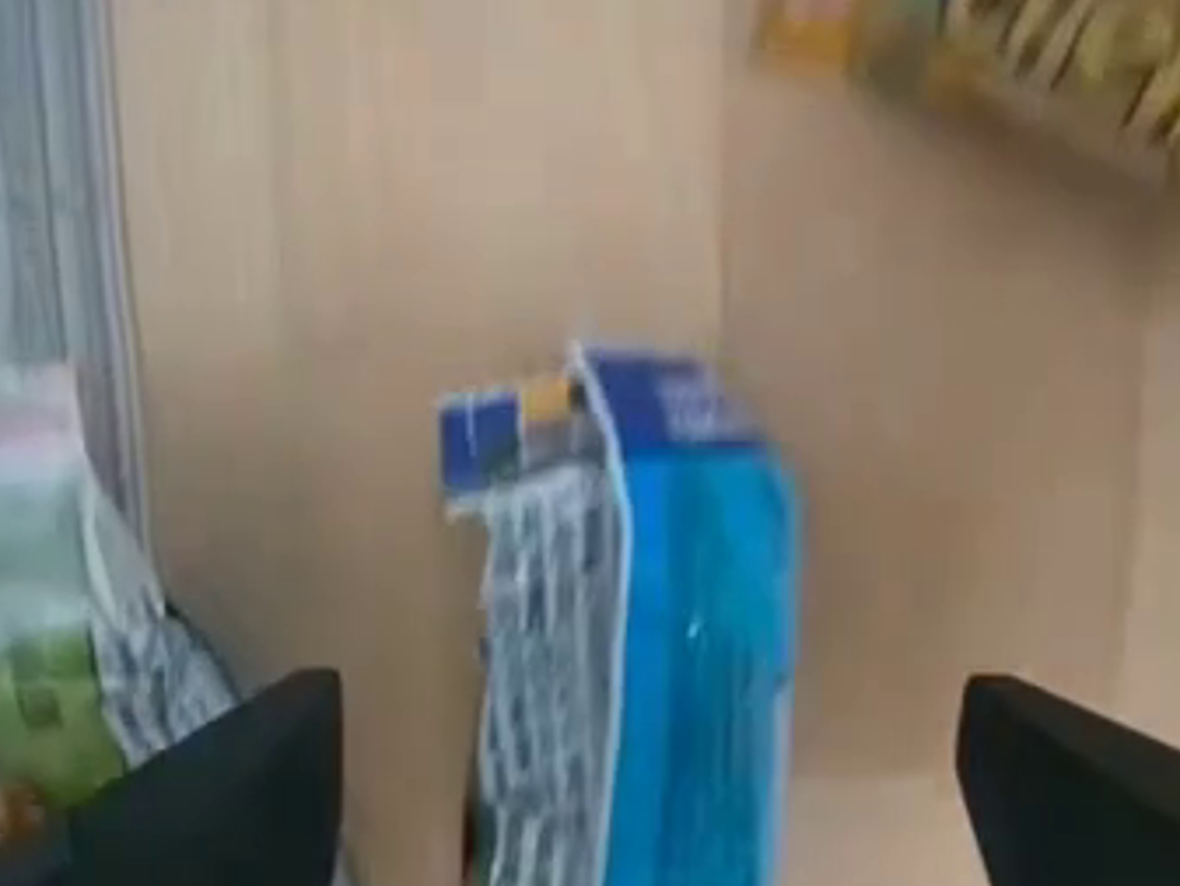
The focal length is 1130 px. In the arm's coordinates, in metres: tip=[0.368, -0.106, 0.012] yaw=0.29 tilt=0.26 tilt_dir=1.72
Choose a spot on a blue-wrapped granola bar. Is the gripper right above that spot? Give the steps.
Blue-wrapped granola bar: at (632, 744)
Where the gripper would land: (648, 752)
Gap right in the picture ≈ -0.002 m
Gap up in the picture ≈ 0.002 m
Picture right, in the arm's axes = (cos(yaw), sin(yaw)) = (cos(0.29), sin(0.29)) = (0.958, 0.286)
Picture up, in the arm's axes = (-sin(yaw), cos(yaw)) = (-0.286, 0.958)
Move = gap right * picture right + gap up * picture up = -0.002 * (0.958, 0.286) + 0.002 * (-0.286, 0.958) = (-0.002, 0.001) m
Target = tip + move = (0.368, -0.106) + (-0.002, 0.001) = (0.366, -0.105) m
Distance to move = sqrt((-0.002)^2 + 0.001^2) = 0.002 m
Lined up (within 0.02 m)? 0.002 < 0.02, so yes
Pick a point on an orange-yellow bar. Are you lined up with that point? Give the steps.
Orange-yellow bar: at (1139, 47)
Where the gripper would land: (648, 752)
Gap right in the picture ≈ 0.041 m
Gap up in the picture ≈ 0.064 m
Picture right, in the arm's axes = (cos(yaw), sin(yaw)) = (cos(0.29), sin(0.29)) = (0.958, 0.286)
Picture up, in the arm's axes = (-sin(yaw), cos(yaw)) = (-0.286, 0.958)
Move = gap right * picture right + gap up * picture up = 0.041 * (0.958, 0.286) + 0.064 * (-0.286, 0.958) = (0.021, 0.073) m
Target = tip + move = (0.368, -0.106) + (0.021, 0.073) = (0.389, -0.033) m
Distance to move = sqrt(0.021^2 + 0.073^2) = 0.076 m
Lined up (within 0.02 m)? 0.076 >= 0.02, so no
